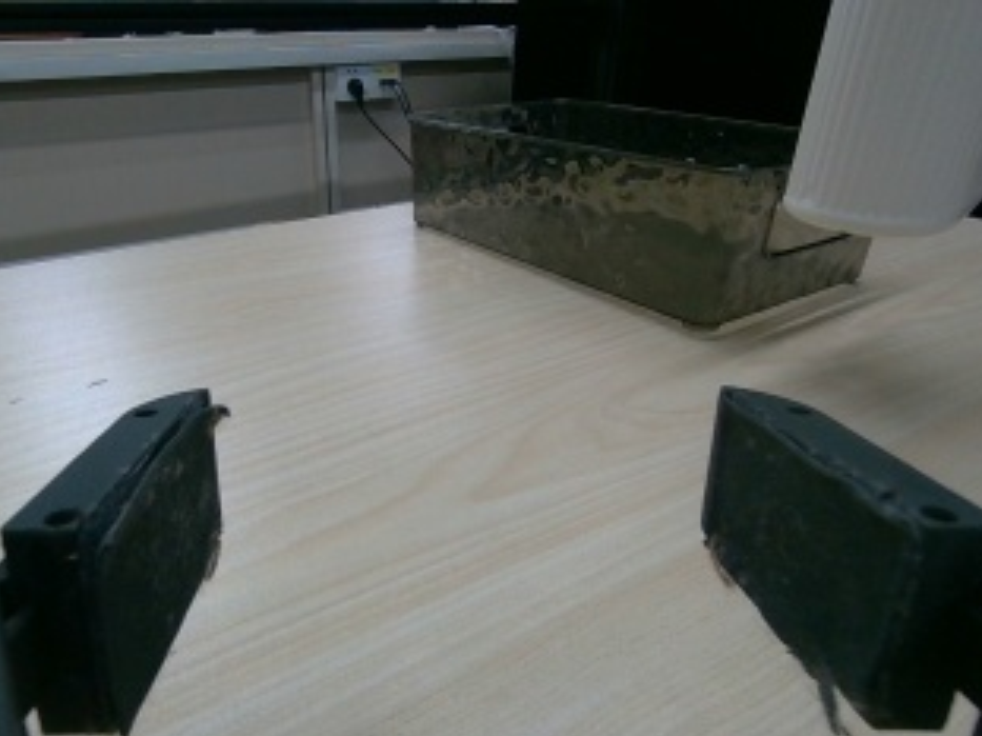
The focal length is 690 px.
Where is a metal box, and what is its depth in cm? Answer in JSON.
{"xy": [626, 197], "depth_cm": 35.0}
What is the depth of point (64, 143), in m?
1.406
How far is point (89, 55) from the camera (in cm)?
135.4
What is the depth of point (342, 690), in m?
0.165
